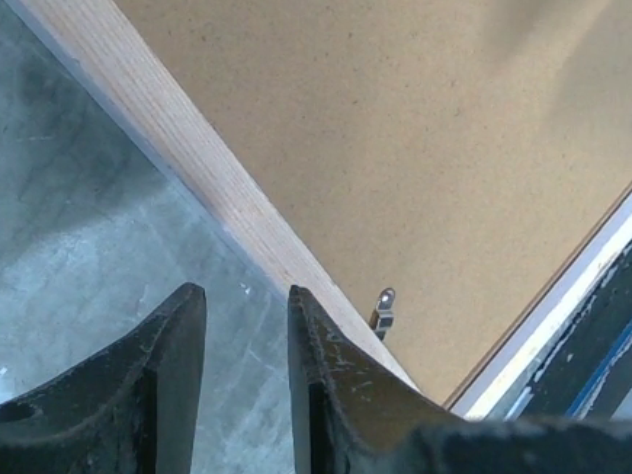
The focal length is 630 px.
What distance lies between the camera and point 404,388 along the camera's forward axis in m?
0.088

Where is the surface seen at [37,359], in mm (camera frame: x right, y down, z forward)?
(-78, 34, 171)

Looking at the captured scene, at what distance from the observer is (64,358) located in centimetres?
17.6

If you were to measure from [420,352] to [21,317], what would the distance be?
0.158m

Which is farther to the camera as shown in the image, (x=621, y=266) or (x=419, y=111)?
(x=621, y=266)

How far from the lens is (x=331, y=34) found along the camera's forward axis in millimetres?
175

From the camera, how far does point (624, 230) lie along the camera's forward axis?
31.0 cm

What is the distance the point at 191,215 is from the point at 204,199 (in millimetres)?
24

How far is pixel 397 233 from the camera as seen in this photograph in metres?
0.225

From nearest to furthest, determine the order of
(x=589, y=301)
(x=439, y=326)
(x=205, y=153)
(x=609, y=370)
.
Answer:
(x=205, y=153), (x=439, y=326), (x=589, y=301), (x=609, y=370)

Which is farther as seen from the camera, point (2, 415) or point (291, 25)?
point (291, 25)

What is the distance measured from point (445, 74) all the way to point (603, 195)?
13.4 centimetres

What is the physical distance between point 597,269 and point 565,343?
0.219 ft

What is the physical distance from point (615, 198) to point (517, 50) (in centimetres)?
12.0

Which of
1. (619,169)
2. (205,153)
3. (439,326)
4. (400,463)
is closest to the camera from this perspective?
(400,463)

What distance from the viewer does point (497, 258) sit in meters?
0.269

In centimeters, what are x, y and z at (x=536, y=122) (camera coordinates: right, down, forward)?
(8.5, -4.4, 24.8)

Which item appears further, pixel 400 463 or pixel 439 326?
pixel 439 326

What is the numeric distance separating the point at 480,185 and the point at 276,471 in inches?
5.45

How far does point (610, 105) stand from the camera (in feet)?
0.895

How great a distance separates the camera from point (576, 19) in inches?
9.31

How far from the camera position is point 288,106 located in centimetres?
17.6

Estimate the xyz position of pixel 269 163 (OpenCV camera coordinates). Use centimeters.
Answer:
(-1.4, -2.1, 18.0)
